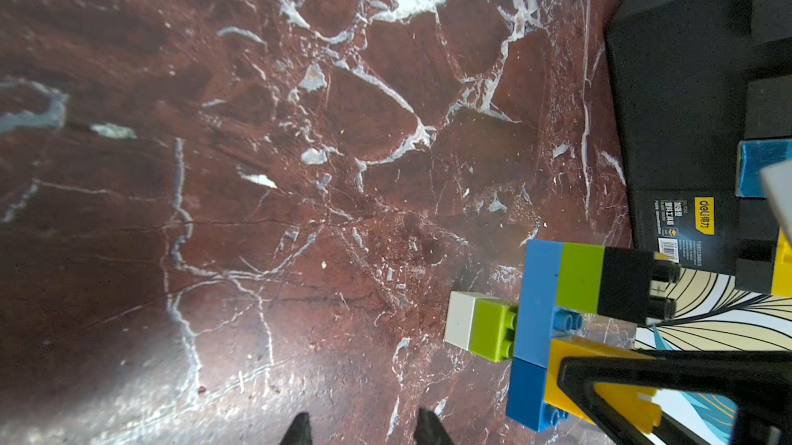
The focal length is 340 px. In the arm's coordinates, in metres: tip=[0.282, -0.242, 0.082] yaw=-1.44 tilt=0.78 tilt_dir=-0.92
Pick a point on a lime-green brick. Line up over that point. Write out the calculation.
Lime-green brick: at (582, 258)
Spot straight below the gripper: (263, 346)
Error right in the picture ≈ 0.139 m
Error up in the picture ≈ 0.030 m
Picture right, in the arm's axes = (cos(yaw), sin(yaw)) = (cos(-1.44), sin(-1.44)) = (0.130, -0.991)
Picture up, in the arm's axes = (-sin(yaw), cos(yaw)) = (0.991, 0.130)
Move = error right × picture right + error up × picture up = 0.139 × (0.130, -0.991) + 0.030 × (0.991, 0.130) = (0.048, -0.134) m
Goal = tip + move = (0.282, -0.242) + (0.048, -0.134) = (0.330, -0.376) m
Length of the move = √(0.048² + (-0.134)²) = 0.142 m
Lined up before moving (within 0.02 m)? 0.142 ≥ 0.02, so no
